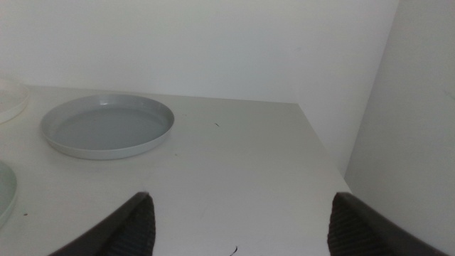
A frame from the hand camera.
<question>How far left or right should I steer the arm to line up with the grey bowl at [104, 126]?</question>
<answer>19.8 cm to the left</answer>
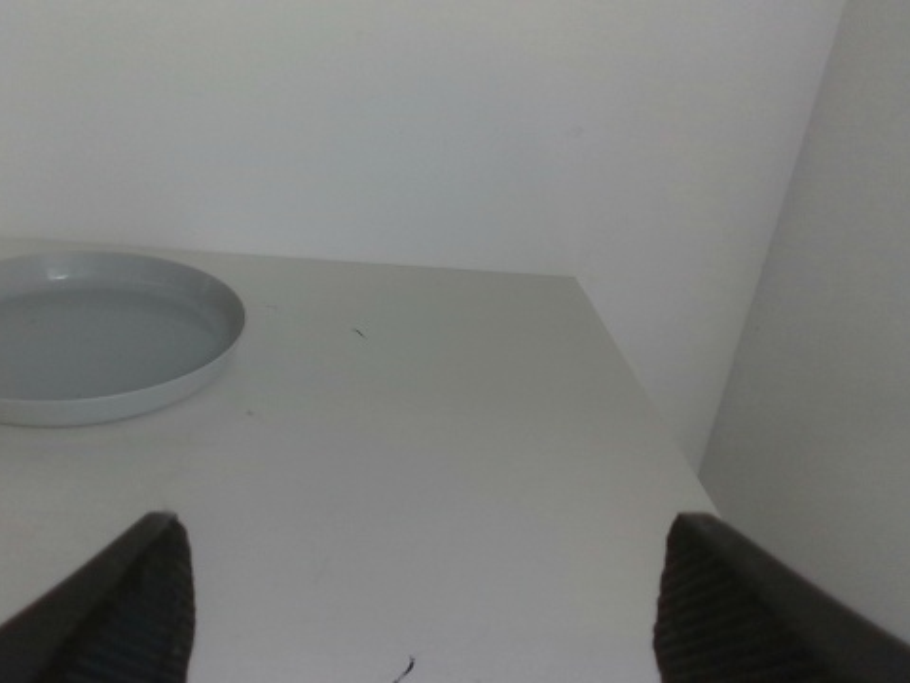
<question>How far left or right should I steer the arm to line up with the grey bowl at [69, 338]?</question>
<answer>19.3 cm to the left</answer>
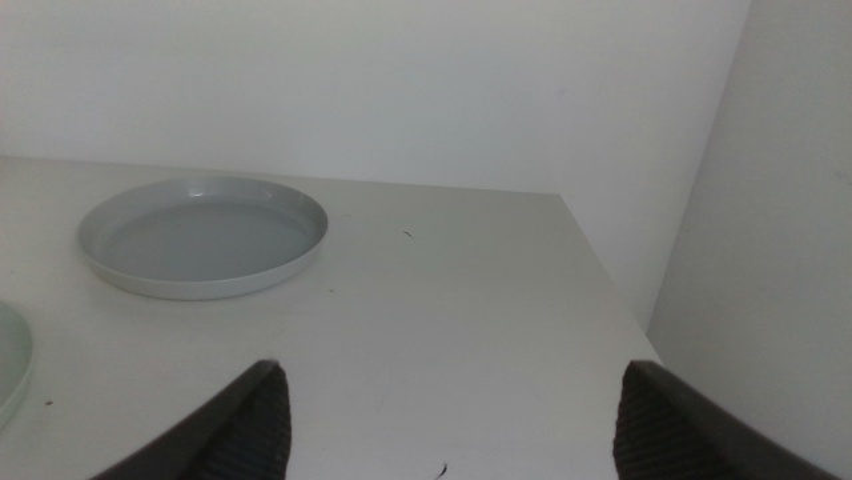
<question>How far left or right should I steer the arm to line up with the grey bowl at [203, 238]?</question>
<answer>19.3 cm to the left</answer>
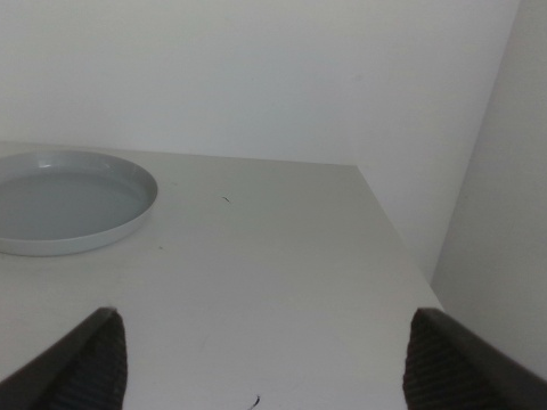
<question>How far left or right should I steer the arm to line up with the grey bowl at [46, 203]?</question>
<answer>19.7 cm to the left</answer>
